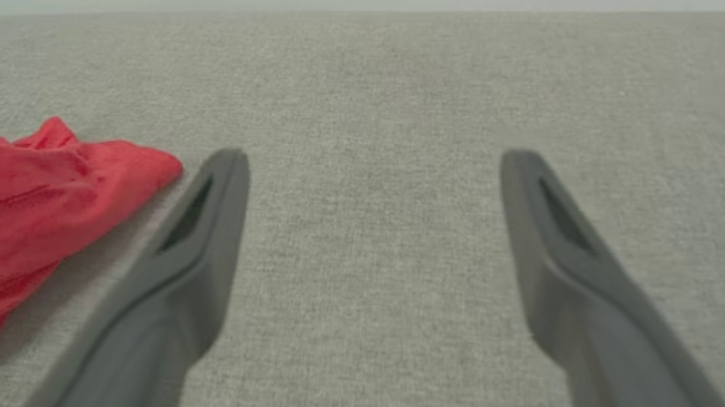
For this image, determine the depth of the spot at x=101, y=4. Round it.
66 cm
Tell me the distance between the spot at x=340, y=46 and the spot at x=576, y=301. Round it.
35 cm
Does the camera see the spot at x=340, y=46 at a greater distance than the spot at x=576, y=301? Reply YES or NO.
YES
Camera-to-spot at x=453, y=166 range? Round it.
31 cm
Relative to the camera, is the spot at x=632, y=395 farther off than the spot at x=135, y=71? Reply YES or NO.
NO
